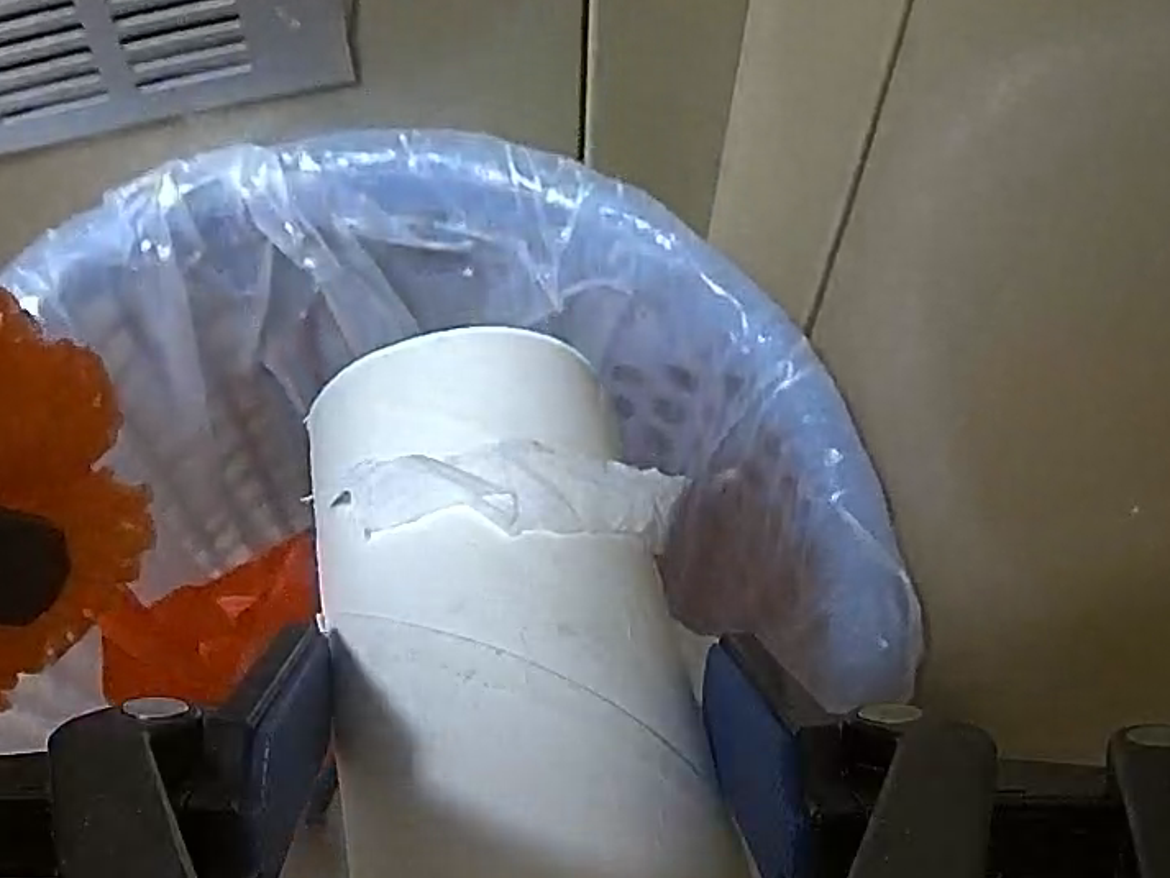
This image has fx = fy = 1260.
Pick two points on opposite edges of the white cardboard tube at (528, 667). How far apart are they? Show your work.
Actual size ≈ 3.9 cm
Edges: (340, 686), (679, 652)
Size in pixels = √((679 − 340)² + (686 − 652)²) = 341 px
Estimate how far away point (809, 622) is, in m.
0.262
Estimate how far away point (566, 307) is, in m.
0.315
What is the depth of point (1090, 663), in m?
0.183
